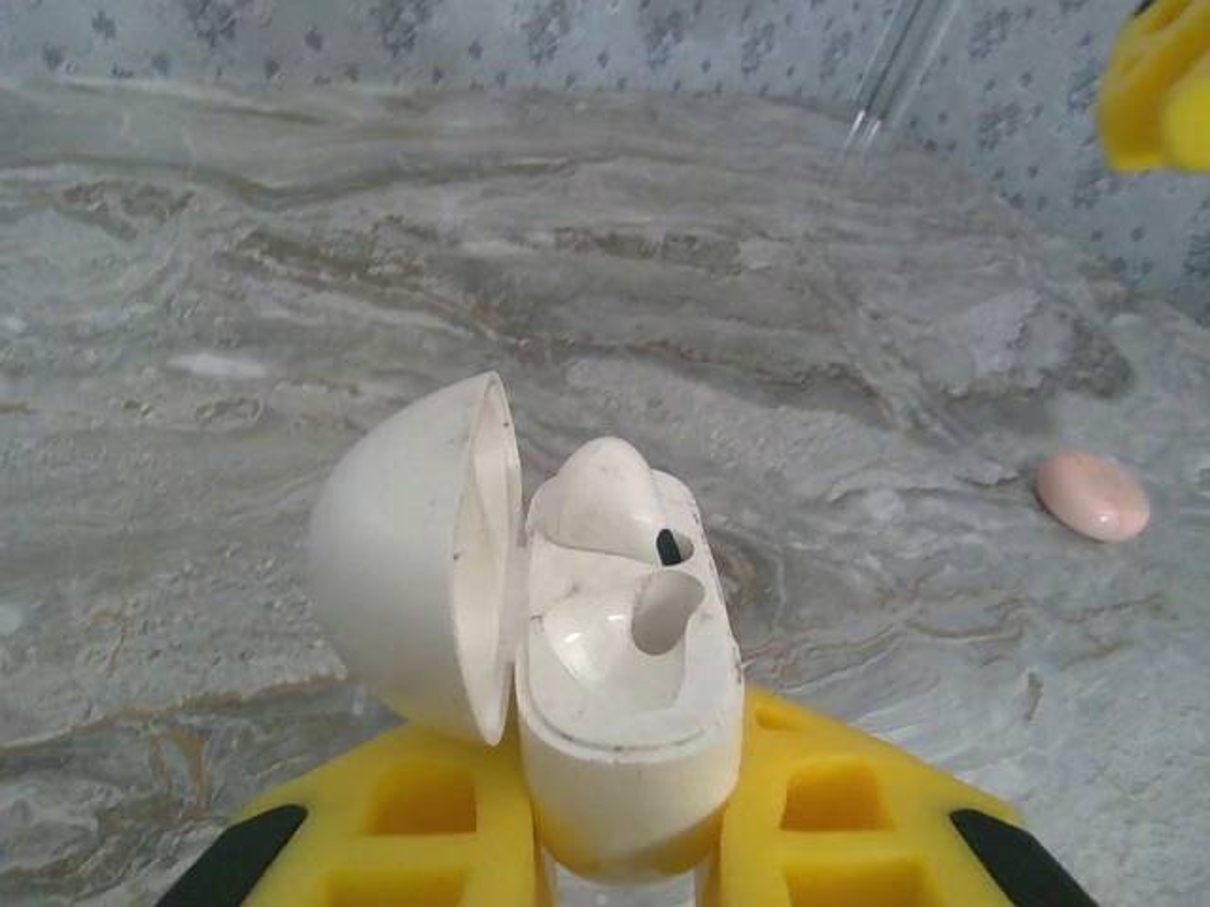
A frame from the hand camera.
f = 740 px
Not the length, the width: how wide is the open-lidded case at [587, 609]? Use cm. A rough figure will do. 5
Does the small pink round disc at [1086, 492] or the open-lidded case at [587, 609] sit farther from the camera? small pink round disc
